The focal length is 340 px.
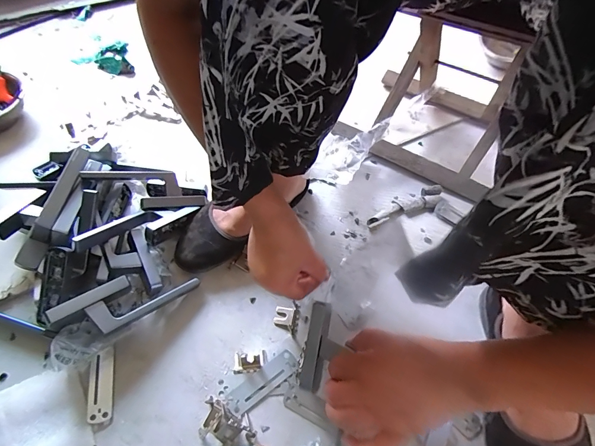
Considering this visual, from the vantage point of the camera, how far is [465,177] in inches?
23.43

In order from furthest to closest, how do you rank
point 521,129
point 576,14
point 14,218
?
point 14,218 > point 521,129 > point 576,14

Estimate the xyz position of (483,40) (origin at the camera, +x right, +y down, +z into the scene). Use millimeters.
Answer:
(432, -432, 861)

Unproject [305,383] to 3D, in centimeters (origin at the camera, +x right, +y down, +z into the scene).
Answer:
(0.6, 17.7, 37.8)

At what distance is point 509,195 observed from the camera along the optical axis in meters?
0.19

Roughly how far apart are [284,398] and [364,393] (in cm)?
12.7

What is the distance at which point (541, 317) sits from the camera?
28.6 cm

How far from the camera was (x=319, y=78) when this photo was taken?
274 millimetres

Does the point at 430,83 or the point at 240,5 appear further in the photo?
the point at 430,83

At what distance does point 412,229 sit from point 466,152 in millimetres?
219

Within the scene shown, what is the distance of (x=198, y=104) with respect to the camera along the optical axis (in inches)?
13.37

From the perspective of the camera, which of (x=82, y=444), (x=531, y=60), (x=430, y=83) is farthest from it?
(x=430, y=83)

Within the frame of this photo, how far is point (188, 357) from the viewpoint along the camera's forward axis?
0.42 metres

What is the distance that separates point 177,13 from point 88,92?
56.9 cm

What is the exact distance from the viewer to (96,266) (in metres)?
0.46

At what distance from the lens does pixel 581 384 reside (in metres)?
0.25

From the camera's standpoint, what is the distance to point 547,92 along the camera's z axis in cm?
20.6

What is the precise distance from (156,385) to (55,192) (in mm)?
290

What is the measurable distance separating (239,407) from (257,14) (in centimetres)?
39.2

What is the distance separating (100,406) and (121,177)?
31.8 centimetres

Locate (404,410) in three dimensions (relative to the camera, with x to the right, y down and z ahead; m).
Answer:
(0.089, 0.159, 0.301)

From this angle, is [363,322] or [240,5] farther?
[363,322]

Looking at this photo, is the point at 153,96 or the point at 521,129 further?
the point at 153,96
